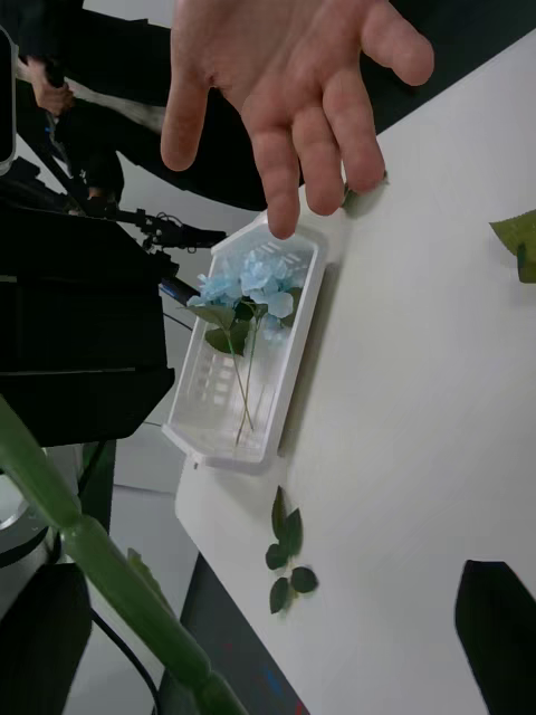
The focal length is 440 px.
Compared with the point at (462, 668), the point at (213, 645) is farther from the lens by 1797 mm.
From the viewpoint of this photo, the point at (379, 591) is 414 mm away.
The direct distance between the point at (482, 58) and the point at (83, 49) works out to 1389 mm.
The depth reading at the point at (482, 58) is 1598 mm.
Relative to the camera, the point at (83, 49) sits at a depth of 1212 mm.
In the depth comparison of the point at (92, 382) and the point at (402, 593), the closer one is the point at (92, 382).
